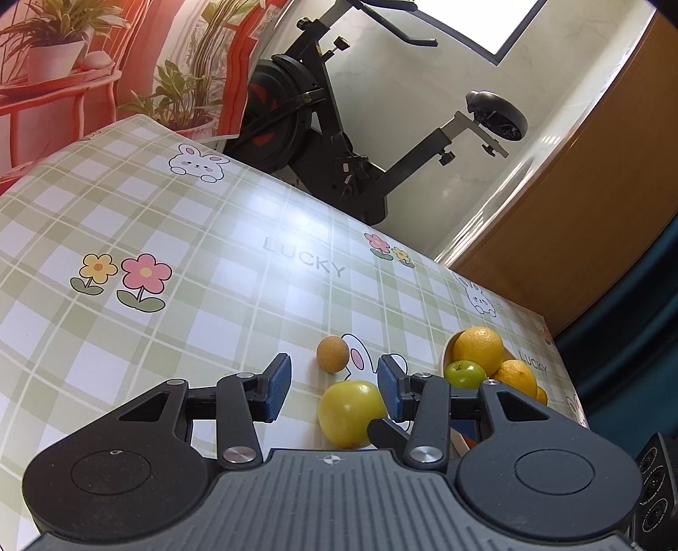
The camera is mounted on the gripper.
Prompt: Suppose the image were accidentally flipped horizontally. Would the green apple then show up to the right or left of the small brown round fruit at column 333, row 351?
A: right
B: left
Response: B: left

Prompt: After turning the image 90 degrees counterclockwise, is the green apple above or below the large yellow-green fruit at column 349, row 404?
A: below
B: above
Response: B: above

